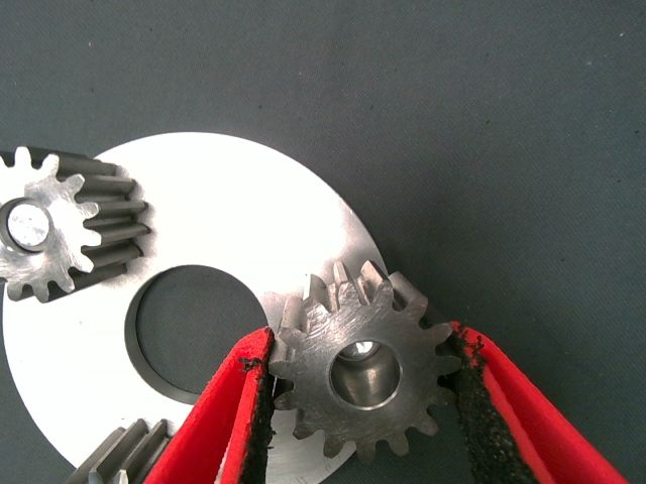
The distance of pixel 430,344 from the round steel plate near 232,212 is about 3.1 inches.
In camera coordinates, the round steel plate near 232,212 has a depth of 5.1 inches.
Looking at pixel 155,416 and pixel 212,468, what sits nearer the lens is pixel 212,468.
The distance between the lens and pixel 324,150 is 5.2 inches.
